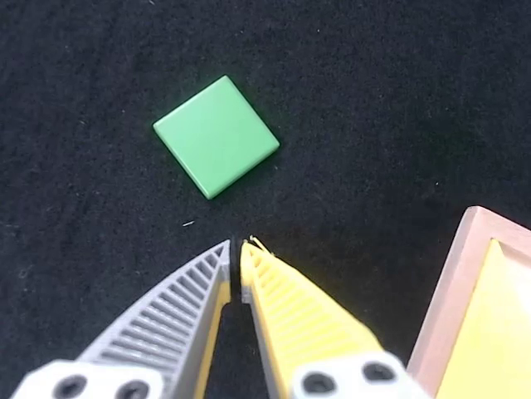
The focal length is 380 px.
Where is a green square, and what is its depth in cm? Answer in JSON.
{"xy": [216, 138], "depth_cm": 14.4}
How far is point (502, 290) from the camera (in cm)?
15.3
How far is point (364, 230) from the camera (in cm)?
15.3
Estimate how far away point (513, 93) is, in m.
0.167
